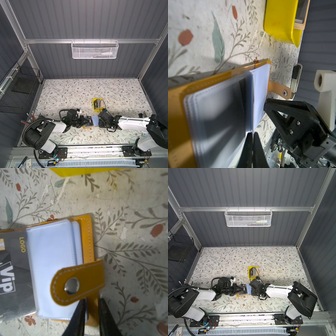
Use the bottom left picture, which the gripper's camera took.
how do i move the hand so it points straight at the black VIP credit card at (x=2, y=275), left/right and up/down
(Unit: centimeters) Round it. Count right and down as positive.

(-9, -2)

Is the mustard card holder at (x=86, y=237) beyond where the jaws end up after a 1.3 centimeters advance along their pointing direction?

yes

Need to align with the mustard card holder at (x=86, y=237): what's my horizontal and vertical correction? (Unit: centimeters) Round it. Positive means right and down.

(0, -6)

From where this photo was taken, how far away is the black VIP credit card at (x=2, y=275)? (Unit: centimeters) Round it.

10

